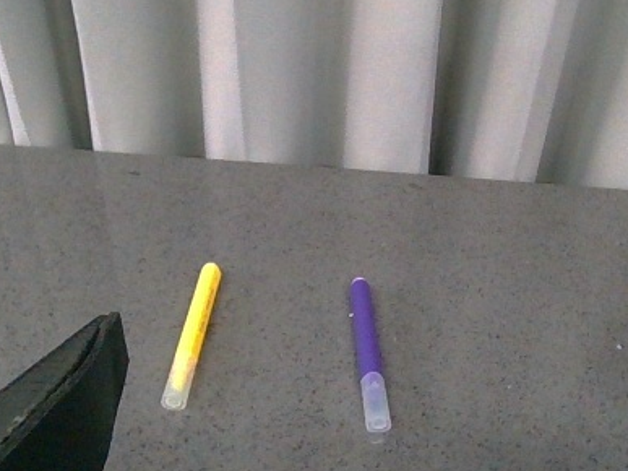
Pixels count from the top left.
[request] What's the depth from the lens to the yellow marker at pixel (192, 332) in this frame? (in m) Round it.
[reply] 0.44 meters.
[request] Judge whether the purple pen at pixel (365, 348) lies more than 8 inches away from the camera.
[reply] Yep.
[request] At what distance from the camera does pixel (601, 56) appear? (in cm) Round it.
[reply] 62 centimeters.
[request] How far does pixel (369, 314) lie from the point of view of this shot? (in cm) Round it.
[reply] 47 centimeters.
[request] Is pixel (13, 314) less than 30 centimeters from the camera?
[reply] Nope.
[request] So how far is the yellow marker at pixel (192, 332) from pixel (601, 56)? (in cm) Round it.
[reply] 47 centimeters.
